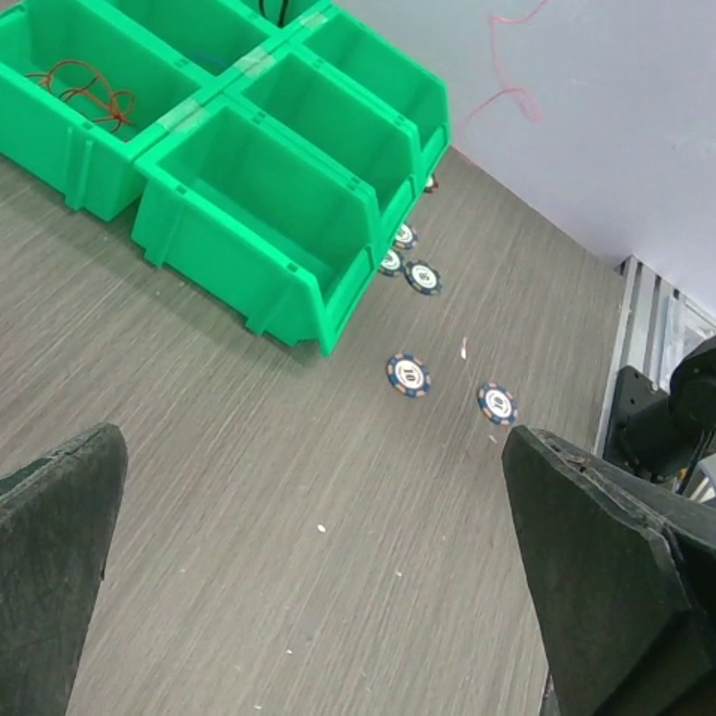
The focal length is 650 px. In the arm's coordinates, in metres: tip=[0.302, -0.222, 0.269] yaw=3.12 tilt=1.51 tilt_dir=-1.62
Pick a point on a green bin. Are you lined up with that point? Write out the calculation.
Green bin: pixel (299, 234)
Where the gripper would land if it went straight down: (134, 659)
Error right in the picture: about 0.074 m
Error up in the picture: about 0.338 m
Picture right, in the arm's axes = (cos(yaw), sin(yaw)) = (cos(3.12), sin(3.12)) = (-1.000, 0.022)
Picture up, in the arm's axes = (-sin(yaw), cos(yaw)) = (-0.022, -1.000)
Move = error right * picture right + error up * picture up = 0.074 * (-1.000, 0.022) + 0.338 * (-0.022, -1.000) = (-0.081, -0.336) m
Target = tip + move = (0.302, -0.222) + (-0.081, -0.336) = (0.221, -0.558) m
Distance to move = sqrt((-0.081)^2 + (-0.336)^2) = 0.346 m
Lined up (within 0.02 m)? 0.346 >= 0.02, so no
